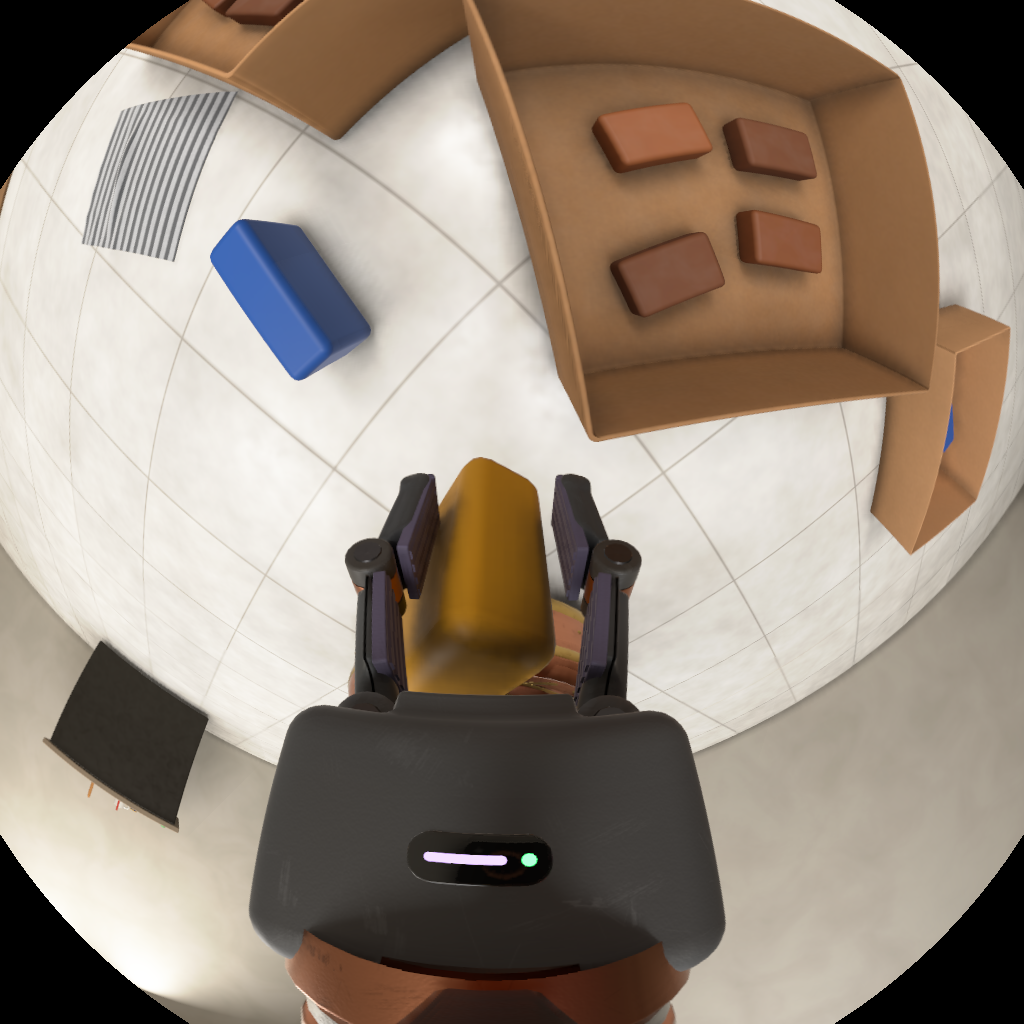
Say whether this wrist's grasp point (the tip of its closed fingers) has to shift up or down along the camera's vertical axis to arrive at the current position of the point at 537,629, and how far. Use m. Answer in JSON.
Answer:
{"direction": "down", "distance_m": 0.032}

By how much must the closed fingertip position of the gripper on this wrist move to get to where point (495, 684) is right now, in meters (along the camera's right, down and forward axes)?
(0.001, 0.052, -0.030)

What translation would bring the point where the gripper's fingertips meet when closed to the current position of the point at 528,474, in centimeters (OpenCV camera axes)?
(3.0, -5.6, 37.8)

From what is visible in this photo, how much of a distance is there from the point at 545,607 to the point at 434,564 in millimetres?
43

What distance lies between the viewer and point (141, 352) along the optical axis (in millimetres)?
347

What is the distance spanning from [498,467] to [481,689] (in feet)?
0.307

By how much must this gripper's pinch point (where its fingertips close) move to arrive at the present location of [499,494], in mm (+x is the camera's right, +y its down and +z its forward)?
(2, -10, 9)

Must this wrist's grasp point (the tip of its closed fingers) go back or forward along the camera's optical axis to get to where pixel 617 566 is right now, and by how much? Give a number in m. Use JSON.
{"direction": "back", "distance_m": 0.039}

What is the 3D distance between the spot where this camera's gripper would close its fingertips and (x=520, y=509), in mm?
14

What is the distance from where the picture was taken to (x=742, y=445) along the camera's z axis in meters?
0.483

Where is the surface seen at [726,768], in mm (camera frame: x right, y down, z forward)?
(1103, 1319, 1318)

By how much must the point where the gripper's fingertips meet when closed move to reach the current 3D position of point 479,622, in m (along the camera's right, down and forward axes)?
(-0.002, 0.027, -0.042)

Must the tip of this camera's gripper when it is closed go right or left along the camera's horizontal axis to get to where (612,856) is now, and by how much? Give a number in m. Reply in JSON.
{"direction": "right", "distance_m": 0.020}

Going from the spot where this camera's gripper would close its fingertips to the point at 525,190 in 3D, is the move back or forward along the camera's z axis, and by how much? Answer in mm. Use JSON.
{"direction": "forward", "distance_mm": 69}

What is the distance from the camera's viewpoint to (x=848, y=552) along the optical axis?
2.095ft

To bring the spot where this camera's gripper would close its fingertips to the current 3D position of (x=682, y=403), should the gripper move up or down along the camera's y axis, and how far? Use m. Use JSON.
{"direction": "up", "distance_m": 0.101}

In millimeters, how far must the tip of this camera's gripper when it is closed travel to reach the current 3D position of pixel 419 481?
31

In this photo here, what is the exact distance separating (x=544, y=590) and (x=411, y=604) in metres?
0.053

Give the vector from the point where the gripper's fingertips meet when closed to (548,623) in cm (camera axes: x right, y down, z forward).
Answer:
(1.8, 3.2, -2.8)

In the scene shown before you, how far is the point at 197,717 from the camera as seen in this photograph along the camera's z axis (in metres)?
1.320
